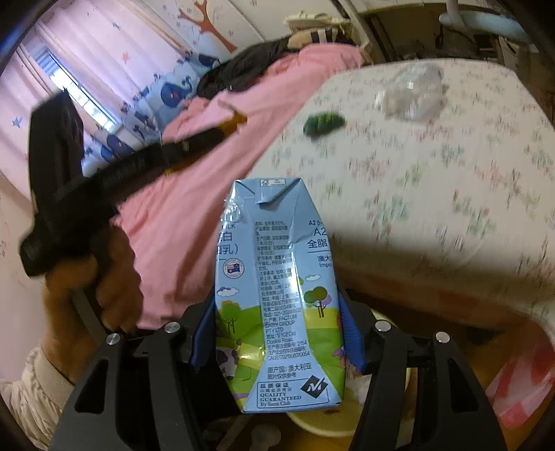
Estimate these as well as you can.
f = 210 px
* **distance to the spot at column 189, row 255 minus distance to the spot at column 201, row 331:** 237 mm
* **which farther the spot at column 127, row 81 vs the spot at column 292, row 106:** The spot at column 127, row 81
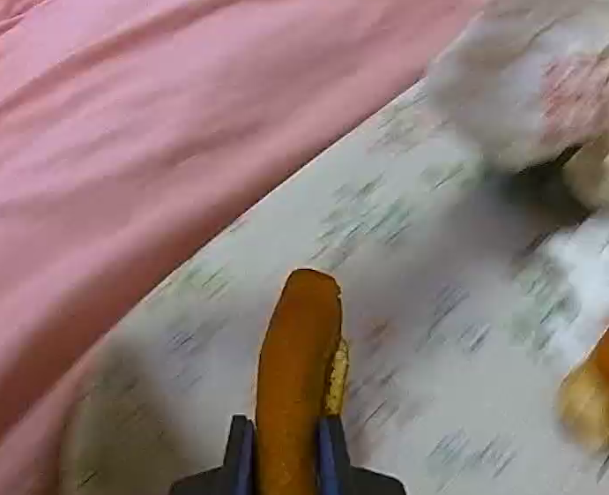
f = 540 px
* **distance to the spot at column 503, row 255 minus distance to the spot at column 497, row 470:** 58 mm
* **which farther the spot at column 575, row 349 vs the spot at column 117, row 263:** The spot at column 117, row 263
